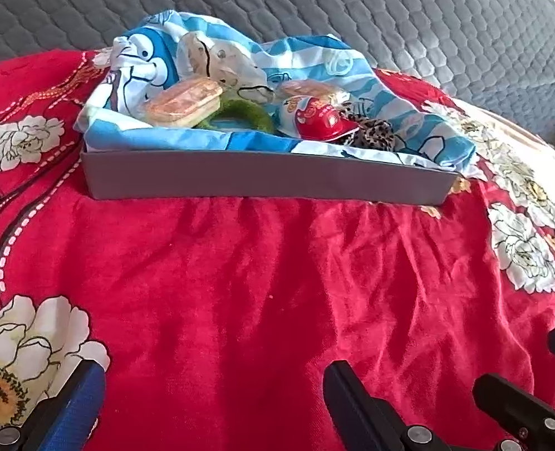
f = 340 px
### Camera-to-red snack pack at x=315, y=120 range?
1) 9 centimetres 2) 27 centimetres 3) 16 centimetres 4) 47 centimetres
2

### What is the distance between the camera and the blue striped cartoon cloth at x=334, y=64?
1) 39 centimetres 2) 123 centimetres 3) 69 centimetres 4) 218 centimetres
1

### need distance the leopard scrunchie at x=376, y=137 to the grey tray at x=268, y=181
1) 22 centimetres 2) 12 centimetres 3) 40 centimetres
2

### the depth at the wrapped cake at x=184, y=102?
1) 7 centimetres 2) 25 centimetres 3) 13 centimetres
2

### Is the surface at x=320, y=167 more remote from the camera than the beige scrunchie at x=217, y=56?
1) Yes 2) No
2

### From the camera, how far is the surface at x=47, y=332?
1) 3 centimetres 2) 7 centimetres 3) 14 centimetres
3

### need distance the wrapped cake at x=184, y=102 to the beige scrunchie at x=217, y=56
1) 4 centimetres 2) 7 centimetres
2

